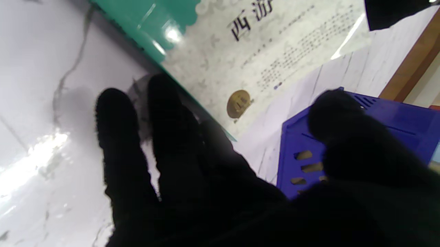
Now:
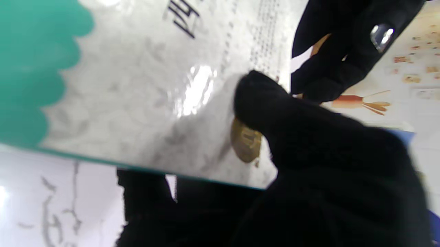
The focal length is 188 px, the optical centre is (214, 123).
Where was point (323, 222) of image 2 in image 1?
on the gripper
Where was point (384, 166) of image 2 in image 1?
on the gripper
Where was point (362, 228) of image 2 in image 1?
on the gripper
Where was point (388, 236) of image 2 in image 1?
on the gripper
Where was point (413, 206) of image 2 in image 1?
on the gripper
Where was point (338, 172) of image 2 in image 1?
on the gripper
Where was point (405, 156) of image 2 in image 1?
on the gripper
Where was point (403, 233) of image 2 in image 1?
on the gripper
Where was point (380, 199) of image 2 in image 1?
on the gripper
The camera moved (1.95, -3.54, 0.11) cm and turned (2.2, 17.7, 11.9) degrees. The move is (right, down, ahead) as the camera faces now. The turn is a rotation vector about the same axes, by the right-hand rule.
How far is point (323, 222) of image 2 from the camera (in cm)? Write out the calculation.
In image 1: it moves with the camera, so can't triangulate
Depth by eye ≈ 4.7 cm
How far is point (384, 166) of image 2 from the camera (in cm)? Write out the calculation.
In image 1: it moves with the camera, so can't triangulate
Depth by eye ≈ 5.1 cm
